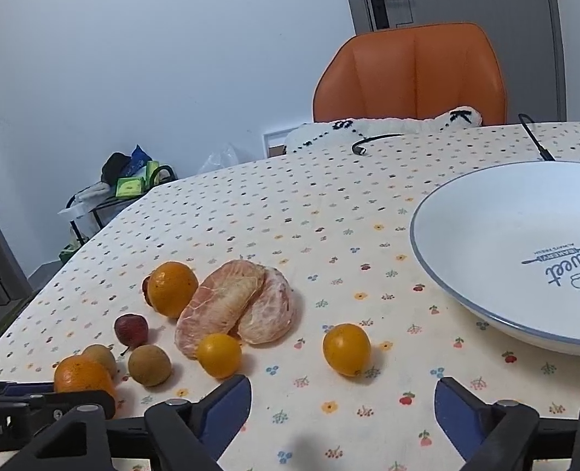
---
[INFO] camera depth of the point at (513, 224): 10.4 in
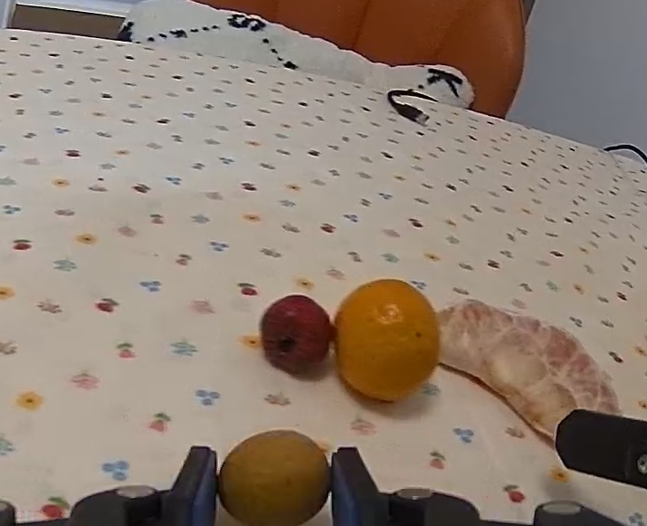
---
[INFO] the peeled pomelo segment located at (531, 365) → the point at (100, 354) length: 6.2 in
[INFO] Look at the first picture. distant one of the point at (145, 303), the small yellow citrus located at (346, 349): the point at (145, 303)
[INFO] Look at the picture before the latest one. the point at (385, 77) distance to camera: 37.0 in
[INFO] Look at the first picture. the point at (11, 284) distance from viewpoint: 92.7 in
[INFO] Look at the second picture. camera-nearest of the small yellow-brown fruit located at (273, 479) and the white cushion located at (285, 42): the small yellow-brown fruit
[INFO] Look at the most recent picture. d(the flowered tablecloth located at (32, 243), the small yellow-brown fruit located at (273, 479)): 6.0 in
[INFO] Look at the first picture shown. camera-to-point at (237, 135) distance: 74.4 in
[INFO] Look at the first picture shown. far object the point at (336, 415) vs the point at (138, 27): the point at (138, 27)
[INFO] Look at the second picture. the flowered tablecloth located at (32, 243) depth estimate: 9.6 in
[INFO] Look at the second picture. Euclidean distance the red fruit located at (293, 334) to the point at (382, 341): 1.2 in
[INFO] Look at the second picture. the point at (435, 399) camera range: 9.4 in
